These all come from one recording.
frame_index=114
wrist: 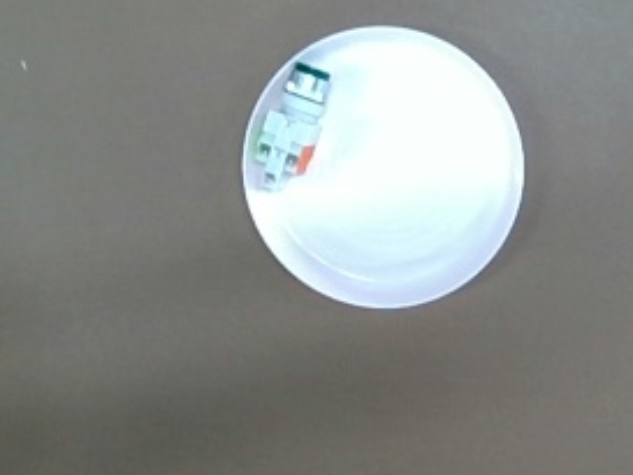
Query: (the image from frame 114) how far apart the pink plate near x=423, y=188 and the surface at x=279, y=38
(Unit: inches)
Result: 5.4 in.
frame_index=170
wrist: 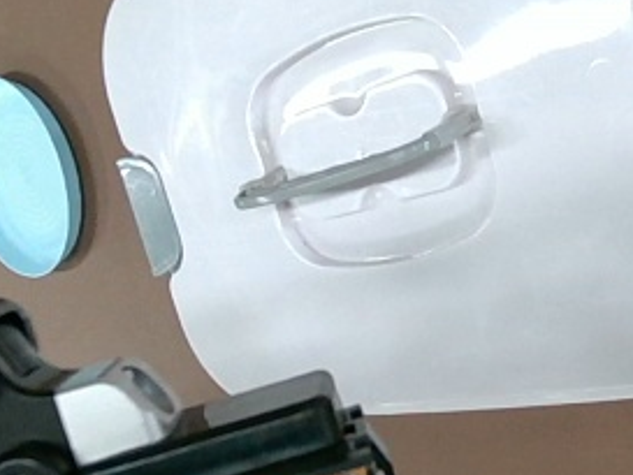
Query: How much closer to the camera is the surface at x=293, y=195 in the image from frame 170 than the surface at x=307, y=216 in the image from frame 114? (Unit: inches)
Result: 8.2 in.
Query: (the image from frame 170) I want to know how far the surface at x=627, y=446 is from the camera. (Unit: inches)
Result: 19.8 in.
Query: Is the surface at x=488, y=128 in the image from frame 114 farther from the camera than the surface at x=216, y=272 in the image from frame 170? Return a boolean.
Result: True
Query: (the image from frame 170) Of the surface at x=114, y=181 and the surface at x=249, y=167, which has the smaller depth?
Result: The surface at x=249, y=167.
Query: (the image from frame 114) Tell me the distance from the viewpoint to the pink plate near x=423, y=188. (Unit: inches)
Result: 23.6 in.
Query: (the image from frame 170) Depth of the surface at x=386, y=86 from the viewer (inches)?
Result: 14.4 in.
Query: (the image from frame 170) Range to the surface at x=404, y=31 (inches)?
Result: 13.9 in.
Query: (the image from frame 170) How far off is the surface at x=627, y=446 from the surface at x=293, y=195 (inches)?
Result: 10.0 in.
